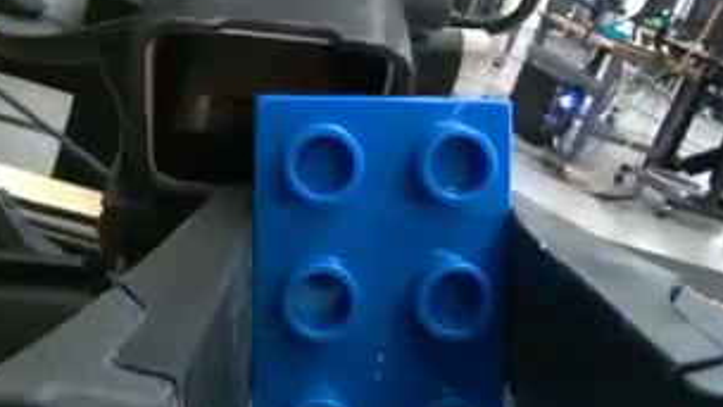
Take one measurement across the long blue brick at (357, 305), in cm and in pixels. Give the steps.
Actual span ≈ 3.0 cm
Opposite edges: (255, 304), (502, 307)
Apparent span = √((502 − 255)² + (307 − 304)²) = 247 px
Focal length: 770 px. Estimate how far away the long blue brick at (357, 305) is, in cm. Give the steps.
Depth = focal length × actual span / apparent span = 770 × 3.0 / 247 = 9.4 cm
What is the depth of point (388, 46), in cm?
12.9
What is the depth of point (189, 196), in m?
0.150
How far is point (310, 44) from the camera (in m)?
0.131
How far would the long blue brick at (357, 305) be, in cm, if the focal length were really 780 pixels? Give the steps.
Depth = focal length × actual span / apparent span = 780 × 3.0 / 247 = 9.5 cm
